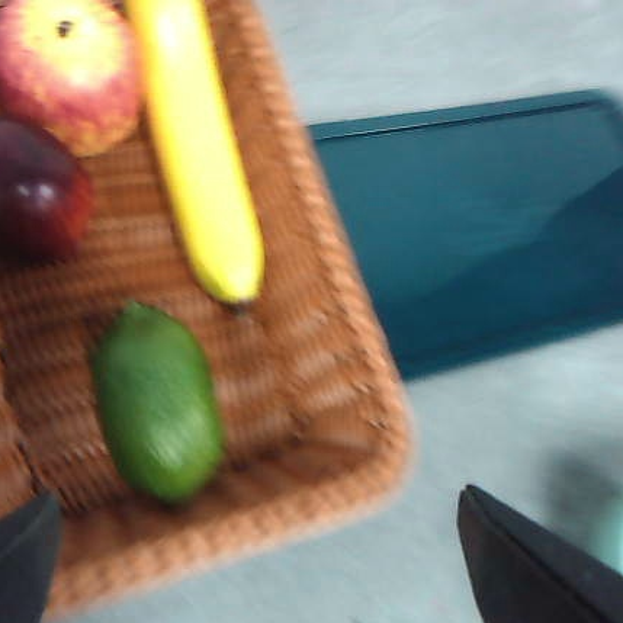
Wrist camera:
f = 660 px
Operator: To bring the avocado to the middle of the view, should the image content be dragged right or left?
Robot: right
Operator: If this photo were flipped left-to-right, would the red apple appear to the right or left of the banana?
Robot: right
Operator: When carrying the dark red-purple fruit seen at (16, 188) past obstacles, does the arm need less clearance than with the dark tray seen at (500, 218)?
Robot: yes
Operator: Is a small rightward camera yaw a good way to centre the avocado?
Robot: no
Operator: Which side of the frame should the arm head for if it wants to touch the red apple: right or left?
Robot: left
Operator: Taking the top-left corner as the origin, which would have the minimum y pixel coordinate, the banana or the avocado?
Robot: the banana
